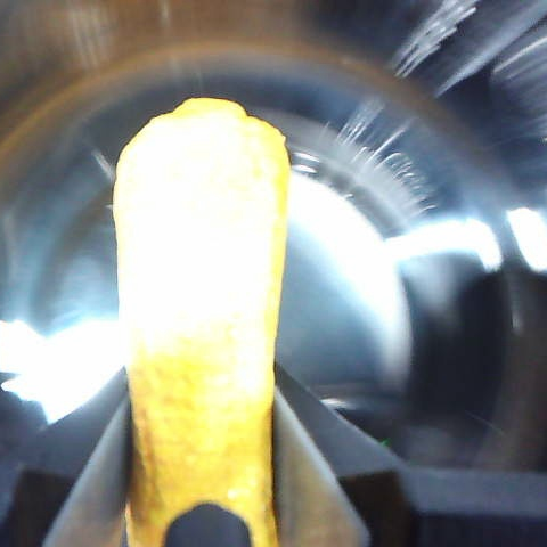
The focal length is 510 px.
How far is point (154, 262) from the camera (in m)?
0.097
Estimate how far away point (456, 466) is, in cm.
21.2
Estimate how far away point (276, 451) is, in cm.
10.6
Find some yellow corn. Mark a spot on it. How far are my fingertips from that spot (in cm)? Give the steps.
Where the fingertips would meet: pixel (200, 371), depth ~ 13.4 cm
Yellow corn: pixel (202, 262), depth ~ 9.6 cm
Forward = object depth - fingertip depth = 9.6 - 13.4 = -3.8 cm
Right of the fingertips ~ 0.0 cm
Down from the fingertips ~ -2.8 cm
Total distance = sqrt(forward**2 + right**2 + down**2) = sqrt((-3.8)**2 + 0.0**2 + (-2.8)**2) = 4.7 cm
